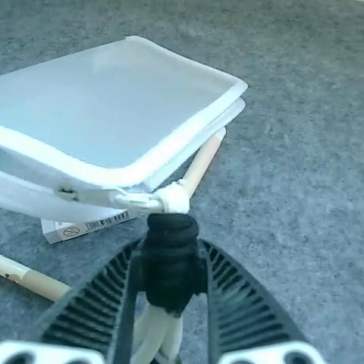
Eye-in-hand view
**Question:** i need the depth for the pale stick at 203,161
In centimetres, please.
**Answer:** 25 centimetres

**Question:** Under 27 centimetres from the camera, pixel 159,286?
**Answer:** yes

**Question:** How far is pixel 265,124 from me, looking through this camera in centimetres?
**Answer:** 28 centimetres

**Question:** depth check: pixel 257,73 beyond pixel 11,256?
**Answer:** yes

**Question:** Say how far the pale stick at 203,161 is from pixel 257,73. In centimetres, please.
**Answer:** 13 centimetres

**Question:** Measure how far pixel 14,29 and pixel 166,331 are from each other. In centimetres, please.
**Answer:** 37 centimetres

